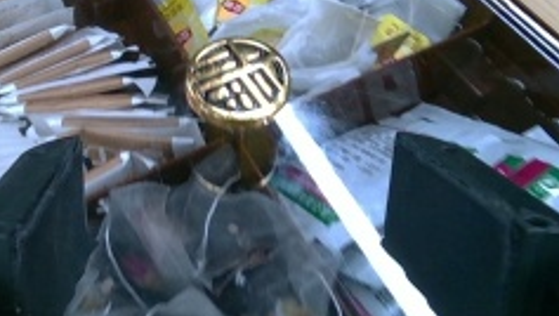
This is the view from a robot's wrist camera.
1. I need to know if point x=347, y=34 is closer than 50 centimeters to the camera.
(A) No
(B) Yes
B
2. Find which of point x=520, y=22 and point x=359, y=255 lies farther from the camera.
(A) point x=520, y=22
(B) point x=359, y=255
A
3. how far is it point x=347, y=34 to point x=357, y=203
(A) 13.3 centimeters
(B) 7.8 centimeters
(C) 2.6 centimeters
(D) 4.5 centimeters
B
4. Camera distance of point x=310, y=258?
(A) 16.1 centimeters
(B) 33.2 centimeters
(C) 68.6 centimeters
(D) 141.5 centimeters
A
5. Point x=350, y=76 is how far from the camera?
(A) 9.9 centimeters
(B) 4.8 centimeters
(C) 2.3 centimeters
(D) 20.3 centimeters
D
